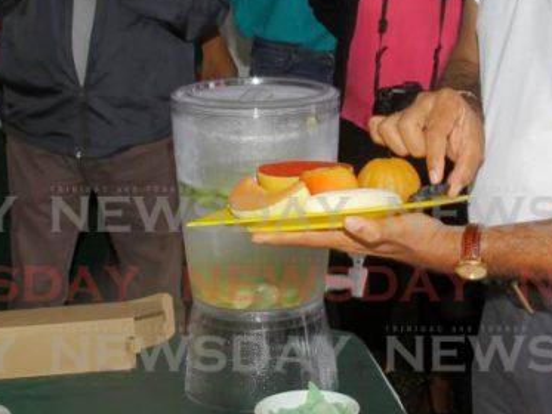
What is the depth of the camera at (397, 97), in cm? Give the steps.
Opposite edges: (374, 101), (423, 91)
Actual size ≈ 10.3 cm
Size in pixels = √((423 − 374)² + (101 − 91)²) = 50 px
Focal length ≈ 1320 px
Distance = focal length × actual size ÷ size in pixels = 1320 × 10.3 ÷ 50 = 271.9 cm
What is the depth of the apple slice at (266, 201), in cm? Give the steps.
Opposite edges: (229, 197), (309, 197)
Actual size ≈ 11.6 cm
Size in pixels = 309 − 229 = 80 px
Distance = focal length × actual size ÷ size in pixels = 1320 × 11.6 ÷ 80 = 191.4 cm
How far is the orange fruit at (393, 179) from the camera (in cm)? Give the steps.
Opposite edges: (359, 170), (419, 191)
Actual size ≈ 9.6 cm
Size in pixels = √((419 − 359)² + (191 − 170)²) = 64 px
Distance = focal length × actual size ÷ size in pixels = 1320 × 9.6 ÷ 64 = 198.0 cm
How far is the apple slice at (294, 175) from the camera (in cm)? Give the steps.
Opposite edges: (256, 175), (338, 163)
Actual size ≈ 12.5 cm
Size in pixels = √((338 − 256)² + (175 − 163)²) = 83 px
Distance = focal length × actual size ÷ size in pixels = 1320 × 12.5 ÷ 83 = 198.8 cm
